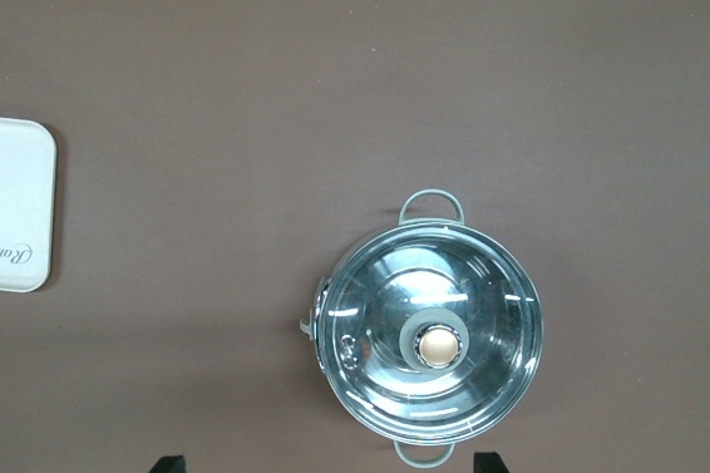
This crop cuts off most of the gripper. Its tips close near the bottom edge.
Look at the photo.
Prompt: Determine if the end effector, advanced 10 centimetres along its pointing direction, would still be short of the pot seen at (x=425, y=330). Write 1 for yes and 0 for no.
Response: 1

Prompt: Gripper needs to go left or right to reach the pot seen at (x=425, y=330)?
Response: Right.

